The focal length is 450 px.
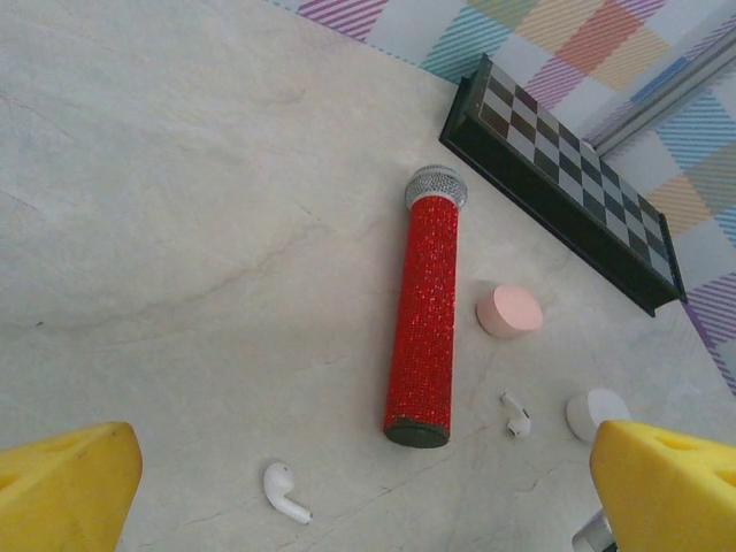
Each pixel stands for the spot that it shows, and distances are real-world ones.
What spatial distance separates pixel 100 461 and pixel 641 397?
1.671 ft

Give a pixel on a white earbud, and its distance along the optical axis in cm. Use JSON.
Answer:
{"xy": [277, 482], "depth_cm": 21.8}

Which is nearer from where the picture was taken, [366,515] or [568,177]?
[366,515]

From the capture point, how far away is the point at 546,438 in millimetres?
349

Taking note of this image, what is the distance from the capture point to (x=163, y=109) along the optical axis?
305 millimetres

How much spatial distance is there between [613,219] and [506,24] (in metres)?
0.274

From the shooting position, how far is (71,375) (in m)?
0.201

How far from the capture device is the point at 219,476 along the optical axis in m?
0.213

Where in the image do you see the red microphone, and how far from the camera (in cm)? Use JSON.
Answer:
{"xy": [428, 323], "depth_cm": 28.7}

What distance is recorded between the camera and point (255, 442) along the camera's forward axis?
23.0 centimetres

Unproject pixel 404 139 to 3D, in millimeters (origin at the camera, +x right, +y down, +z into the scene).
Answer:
(43, -138, 452)

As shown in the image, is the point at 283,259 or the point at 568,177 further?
the point at 568,177

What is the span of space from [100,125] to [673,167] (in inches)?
32.19

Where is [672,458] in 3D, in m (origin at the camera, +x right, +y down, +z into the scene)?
(0.047, 0.027, 0.067)

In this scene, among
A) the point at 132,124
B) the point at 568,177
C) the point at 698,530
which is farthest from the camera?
the point at 568,177

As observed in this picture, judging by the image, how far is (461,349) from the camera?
1.140ft

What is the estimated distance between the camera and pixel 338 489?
0.242m

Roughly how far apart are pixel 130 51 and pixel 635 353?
0.554 meters

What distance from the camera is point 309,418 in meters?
0.253
